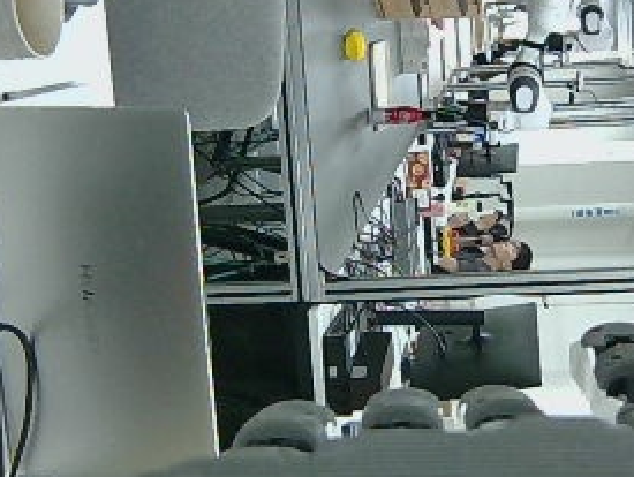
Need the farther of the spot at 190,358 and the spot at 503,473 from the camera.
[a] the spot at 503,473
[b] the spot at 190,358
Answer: b
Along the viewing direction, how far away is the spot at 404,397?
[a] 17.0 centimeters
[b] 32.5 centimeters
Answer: a
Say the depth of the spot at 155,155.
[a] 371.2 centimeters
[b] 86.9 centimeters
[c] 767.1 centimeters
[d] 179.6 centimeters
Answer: b
